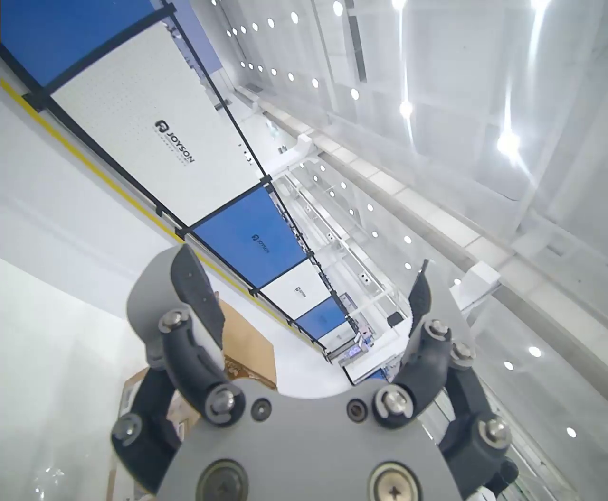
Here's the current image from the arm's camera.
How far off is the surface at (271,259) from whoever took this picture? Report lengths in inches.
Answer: 128.8 in
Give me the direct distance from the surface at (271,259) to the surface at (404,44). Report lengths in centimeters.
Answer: 772.9 cm
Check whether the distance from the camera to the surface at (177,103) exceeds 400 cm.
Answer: no
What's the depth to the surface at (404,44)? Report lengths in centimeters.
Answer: 635.5 cm
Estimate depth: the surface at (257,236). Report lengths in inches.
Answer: 114.7 in
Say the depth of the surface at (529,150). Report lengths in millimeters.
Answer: 5493 mm
